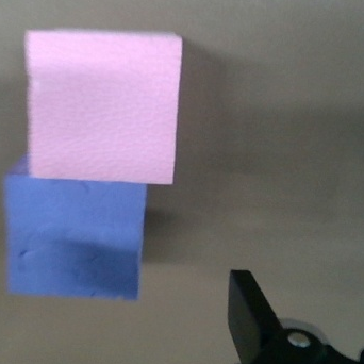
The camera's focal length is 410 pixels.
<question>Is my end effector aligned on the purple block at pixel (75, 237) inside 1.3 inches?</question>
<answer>Yes.</answer>
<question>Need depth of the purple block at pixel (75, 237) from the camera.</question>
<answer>The depth is 7.2 inches.</answer>
